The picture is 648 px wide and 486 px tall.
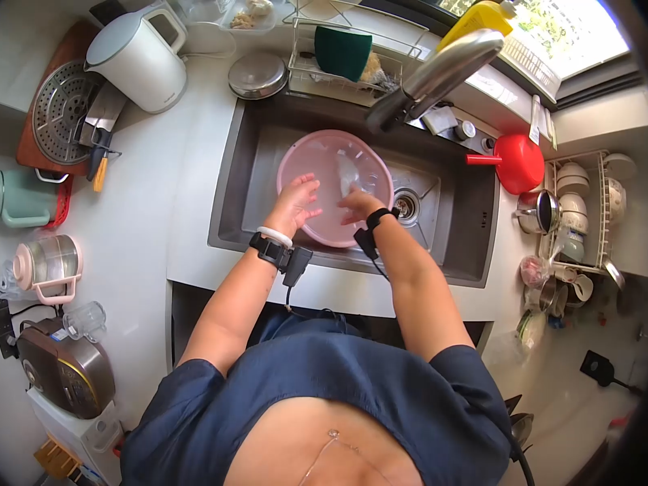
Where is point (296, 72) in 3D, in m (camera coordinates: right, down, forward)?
(-0.050, -0.367, 0.445)

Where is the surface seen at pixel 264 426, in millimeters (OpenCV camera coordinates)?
(-45, 157, 166)

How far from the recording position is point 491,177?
0.605 m

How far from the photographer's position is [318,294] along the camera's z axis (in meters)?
0.546

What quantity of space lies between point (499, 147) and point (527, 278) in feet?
1.359

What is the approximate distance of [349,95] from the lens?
19.02 inches

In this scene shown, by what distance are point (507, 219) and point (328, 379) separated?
706mm

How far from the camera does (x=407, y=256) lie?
390mm

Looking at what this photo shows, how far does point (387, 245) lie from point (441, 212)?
1.530 feet

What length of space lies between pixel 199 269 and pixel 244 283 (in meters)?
0.216

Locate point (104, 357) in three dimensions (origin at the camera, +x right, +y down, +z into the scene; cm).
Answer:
(-59.1, 32.9, 43.0)

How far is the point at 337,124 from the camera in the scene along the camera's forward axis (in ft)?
2.027

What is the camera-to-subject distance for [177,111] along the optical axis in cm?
45.9

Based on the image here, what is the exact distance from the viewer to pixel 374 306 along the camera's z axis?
550mm

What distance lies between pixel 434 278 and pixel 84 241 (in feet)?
2.805

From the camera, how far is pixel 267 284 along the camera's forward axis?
386mm

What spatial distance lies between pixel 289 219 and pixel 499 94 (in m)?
0.836

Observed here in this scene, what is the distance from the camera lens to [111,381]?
16.78 inches
